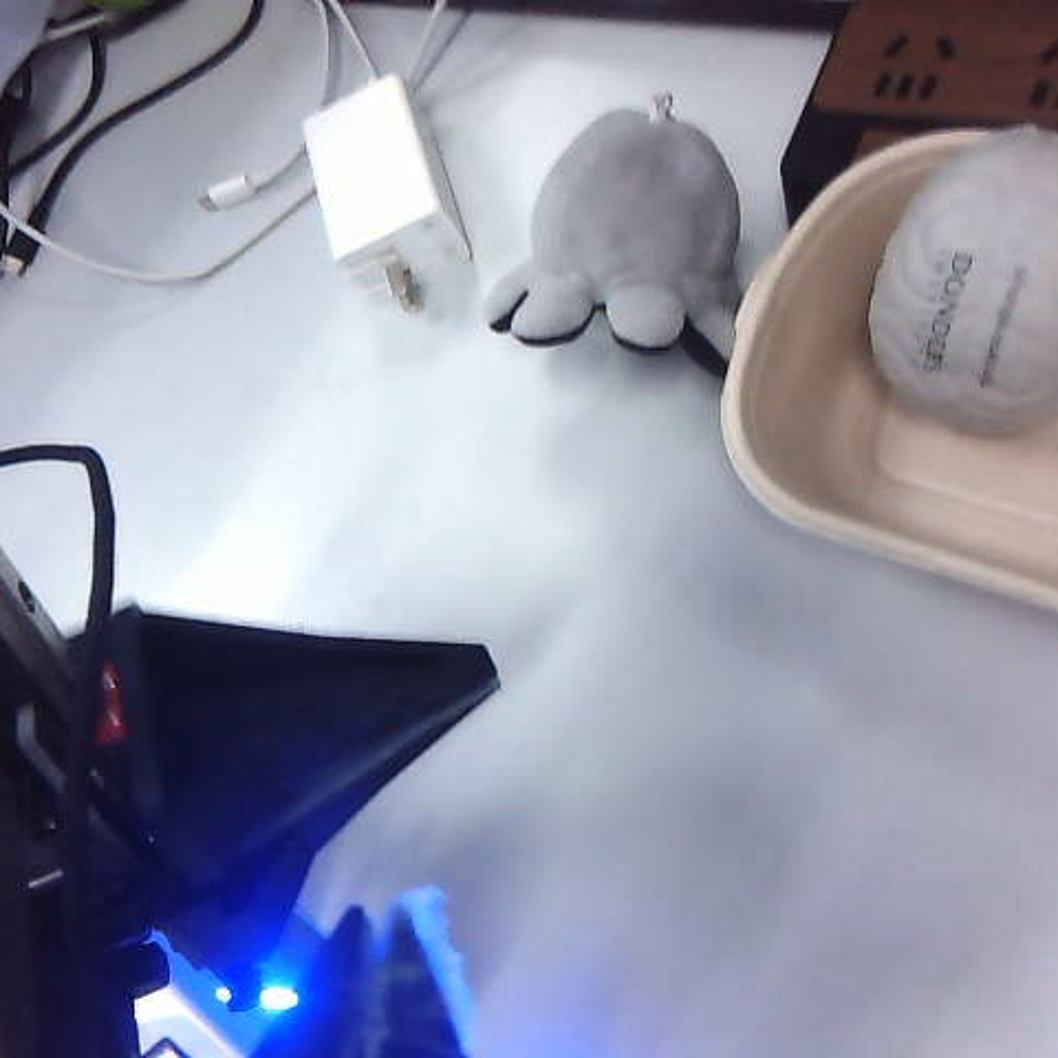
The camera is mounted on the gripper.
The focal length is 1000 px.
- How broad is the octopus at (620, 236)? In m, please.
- 0.058 meters
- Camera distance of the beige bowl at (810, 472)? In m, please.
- 0.284 meters
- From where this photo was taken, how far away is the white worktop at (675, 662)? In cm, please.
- 29.6 centimeters
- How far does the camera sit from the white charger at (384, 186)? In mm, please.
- 354 millimeters
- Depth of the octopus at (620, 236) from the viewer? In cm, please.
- 27.3 centimeters
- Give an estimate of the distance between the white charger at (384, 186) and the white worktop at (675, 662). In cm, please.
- 19.3 centimeters
